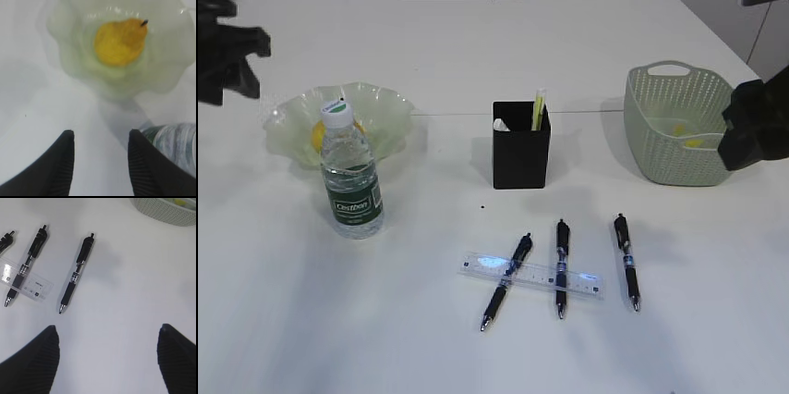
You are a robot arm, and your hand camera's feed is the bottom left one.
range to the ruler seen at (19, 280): 329 mm
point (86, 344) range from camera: 336 mm
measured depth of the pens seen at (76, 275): 333 mm
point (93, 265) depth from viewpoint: 346 mm
